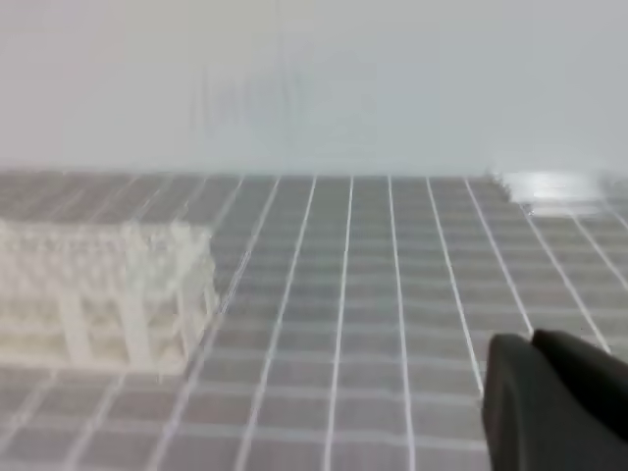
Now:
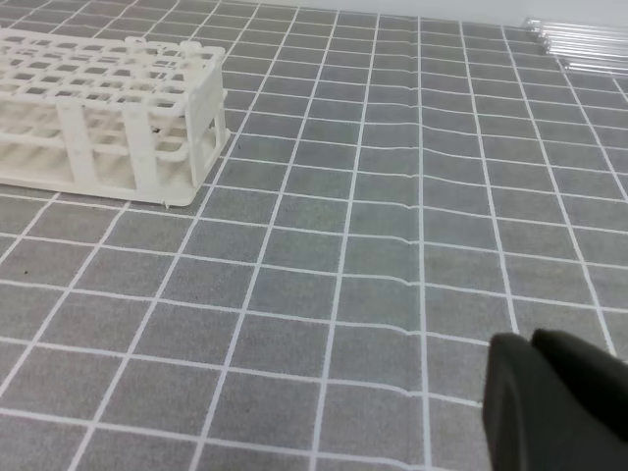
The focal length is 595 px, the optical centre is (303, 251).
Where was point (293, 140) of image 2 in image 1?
[280, 303]
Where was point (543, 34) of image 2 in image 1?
[504, 184]
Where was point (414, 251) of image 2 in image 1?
[402, 407]
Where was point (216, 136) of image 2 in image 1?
[206, 306]
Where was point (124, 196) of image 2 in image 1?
[119, 371]
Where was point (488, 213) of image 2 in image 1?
[470, 362]
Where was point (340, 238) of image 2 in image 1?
[328, 400]
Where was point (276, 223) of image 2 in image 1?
[266, 388]
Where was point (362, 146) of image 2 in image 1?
[345, 303]
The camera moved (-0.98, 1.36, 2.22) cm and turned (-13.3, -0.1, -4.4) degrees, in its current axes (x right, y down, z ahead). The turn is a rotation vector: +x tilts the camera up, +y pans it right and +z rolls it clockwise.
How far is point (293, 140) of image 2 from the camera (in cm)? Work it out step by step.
Match in image 1: (280, 303)
Lens distortion: small
Corrected for the turn = (280, 303) rotated by (13.3, 0.1, 4.4) degrees = (282, 162)
Shift in y = 162 - 140 = 22 px
Pixels from centre = 162 - 251 = -89 px
Depth = (focal length * move down - pixels from centre * move ahead) / shift = (595 * 1.36 - (-89) * 2.22) / 22 = (809.2 - (-197.58)) / 22 = 1006.78 / 22 = 45.8 cm
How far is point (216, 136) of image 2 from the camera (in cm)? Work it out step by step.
Match in image 1: (206, 306)
Lens distortion: small
Corrected for the turn = (206, 306) rotated by (13.3, 0.1, 4.4) degrees = (208, 160)
Shift in y = 160 - 136 = 24 px
Pixels from centre = 160 - 251 = -91 px
Depth = (focal length * move down - pixels from centre * move ahead) / shift = (595 * 1.36 - (-91) * 2.22) / 24 = (809.2 - (-202.02)) / 24 = 1011.22 / 24 = 42.1 cm
